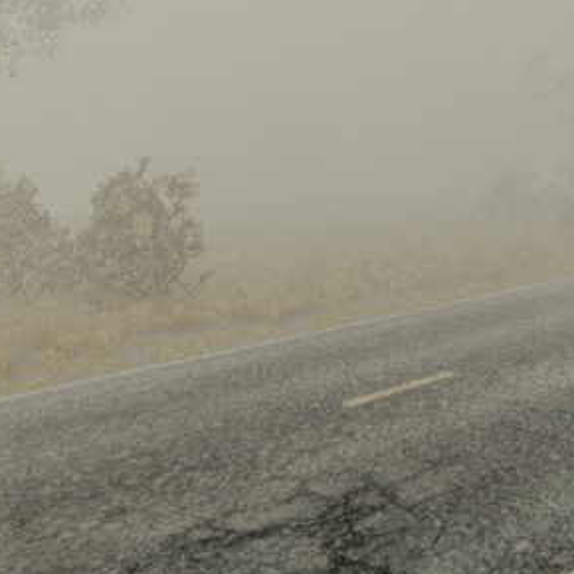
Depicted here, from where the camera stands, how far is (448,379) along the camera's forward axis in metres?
9.43

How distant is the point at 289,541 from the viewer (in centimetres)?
527

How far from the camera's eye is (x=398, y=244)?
1076 inches

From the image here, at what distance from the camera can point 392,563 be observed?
199 inches

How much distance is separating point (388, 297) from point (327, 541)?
39.9ft

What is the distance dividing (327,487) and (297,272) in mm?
13301

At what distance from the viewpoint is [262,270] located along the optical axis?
20.8 m

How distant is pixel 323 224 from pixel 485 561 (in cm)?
3356

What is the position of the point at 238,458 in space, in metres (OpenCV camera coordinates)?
(-0.55, 1.89, 6.77)

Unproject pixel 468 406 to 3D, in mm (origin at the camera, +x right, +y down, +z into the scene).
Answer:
(2302, 1580, 8349)

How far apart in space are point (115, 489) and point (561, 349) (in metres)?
8.00

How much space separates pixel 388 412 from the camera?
8.12 metres

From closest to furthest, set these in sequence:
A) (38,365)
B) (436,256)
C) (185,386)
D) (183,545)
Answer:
(183,545)
(185,386)
(38,365)
(436,256)

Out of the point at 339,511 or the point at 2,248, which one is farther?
the point at 2,248

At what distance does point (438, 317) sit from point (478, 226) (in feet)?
67.8

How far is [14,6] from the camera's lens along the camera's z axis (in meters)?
19.4

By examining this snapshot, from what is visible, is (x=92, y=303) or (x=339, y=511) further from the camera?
(x=92, y=303)

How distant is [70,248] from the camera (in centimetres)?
1723

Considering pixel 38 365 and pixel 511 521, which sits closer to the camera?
pixel 511 521

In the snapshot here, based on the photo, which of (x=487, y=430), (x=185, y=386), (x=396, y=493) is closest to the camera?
(x=396, y=493)

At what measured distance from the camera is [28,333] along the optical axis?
41.4ft
